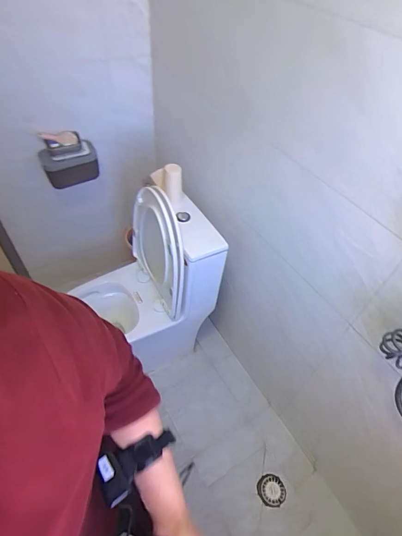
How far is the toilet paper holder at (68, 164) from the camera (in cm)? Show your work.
Endpoints: (39, 160), (98, 160)
True span ≈ 22.9 cm
Apparent span = 98 - 39 = 59 px
Focal length ≈ 330 px
Depth = focal length · true span / apparent span = 330 · 22.9 / 59 = 128.1 cm
